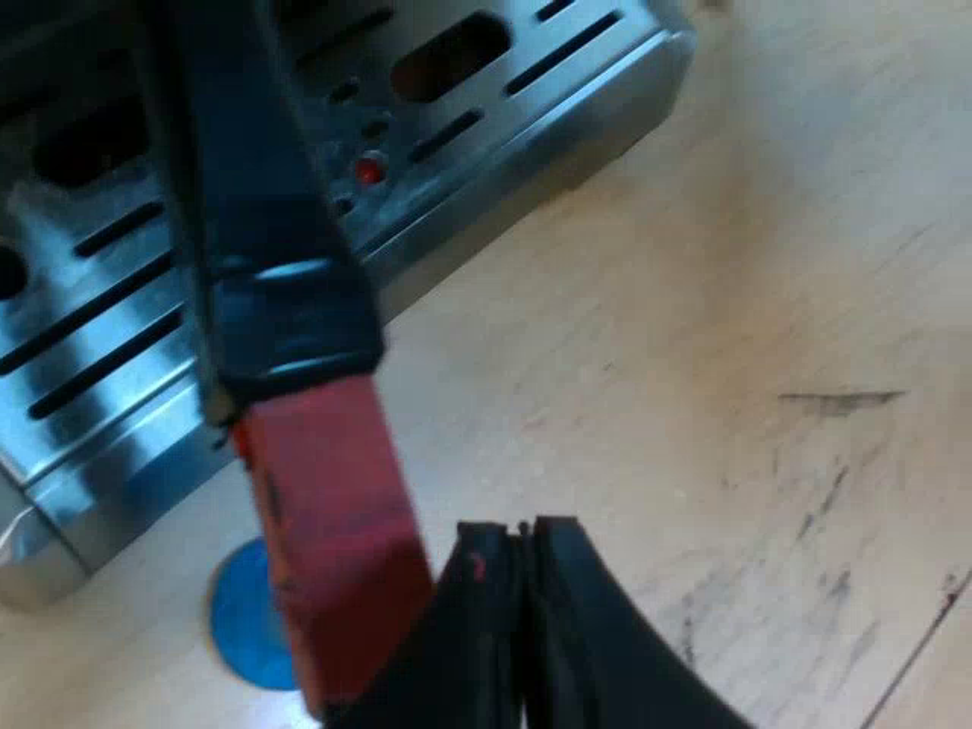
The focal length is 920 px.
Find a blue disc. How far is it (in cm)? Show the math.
Location: (245, 615)
Edge pixels: (229, 554), (260, 687)
Apparent size = √((260 − 229)² + (687 − 554)²) = 137 px
True size ≈ 4.4 cm
Distance from the camera = focal length × true size / apparent size = 920 × 4.4 / 137 = 29.5 cm
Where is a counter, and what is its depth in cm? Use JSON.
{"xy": [729, 274], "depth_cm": 41.8}
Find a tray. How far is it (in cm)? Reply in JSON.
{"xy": [93, 306], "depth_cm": 27.0}
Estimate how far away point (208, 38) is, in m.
0.157
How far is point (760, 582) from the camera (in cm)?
37.3
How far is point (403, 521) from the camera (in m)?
0.147
